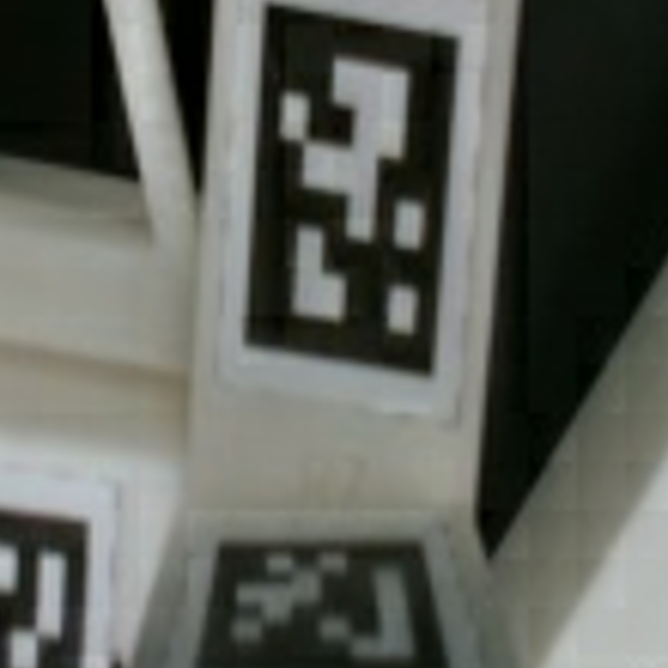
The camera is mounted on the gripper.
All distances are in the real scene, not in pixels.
dist the spot at (428,258) to the spot at (88,215) = 4 cm.
dist the spot at (616,330) to the spot at (209,415) = 13 cm.
dist the spot at (88,264) to the spot at (245,3) = 3 cm.
viewer distance to the spot at (616,330) = 21 cm.
the spot at (294,252) distance from viewpoint = 10 cm.
depth to the spot at (245,3) = 10 cm.
lens-to-spot at (428,258) distance = 11 cm.
the spot at (88,264) distance from viewpoint = 11 cm.
